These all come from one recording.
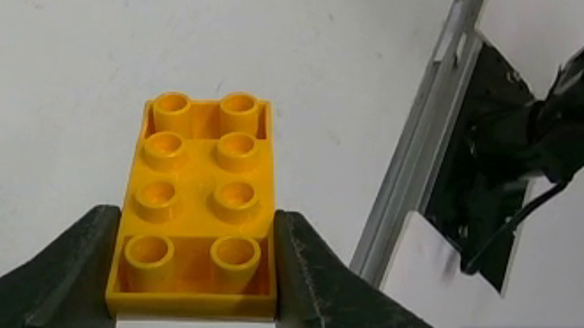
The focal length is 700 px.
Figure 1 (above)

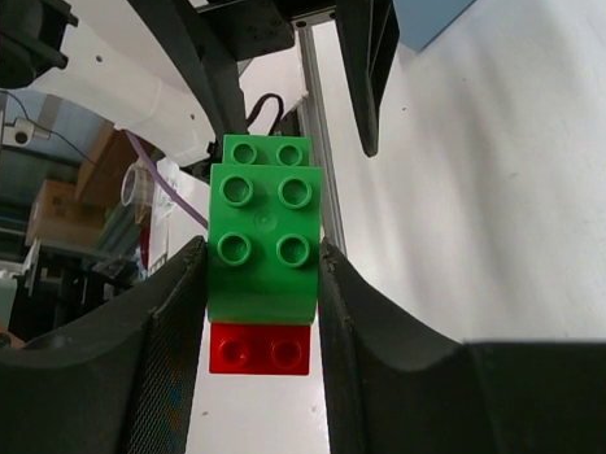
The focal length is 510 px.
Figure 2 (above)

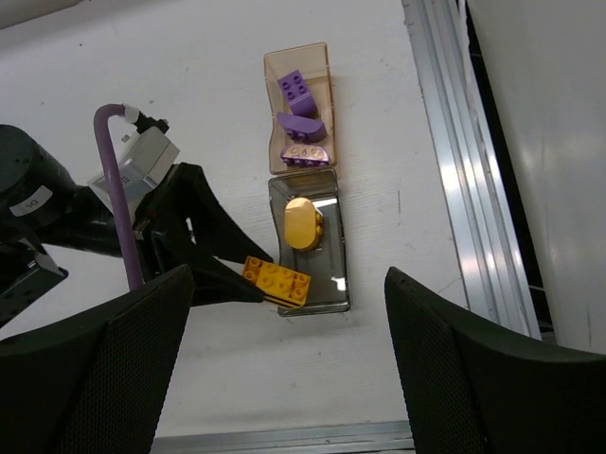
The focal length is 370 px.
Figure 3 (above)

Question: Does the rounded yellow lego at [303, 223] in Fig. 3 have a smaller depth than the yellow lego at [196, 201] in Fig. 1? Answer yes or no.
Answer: no

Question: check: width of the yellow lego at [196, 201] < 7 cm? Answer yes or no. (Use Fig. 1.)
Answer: yes

